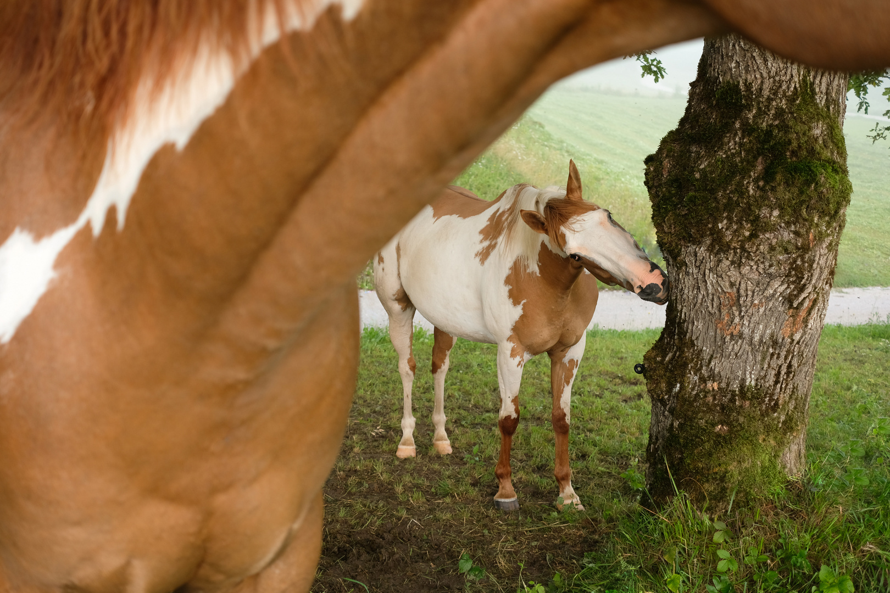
Operator: Guess how far the brown and white horse seen at (507, 297) is from the lens. I need it in m. Leave out the unit.
Robot: 4.21
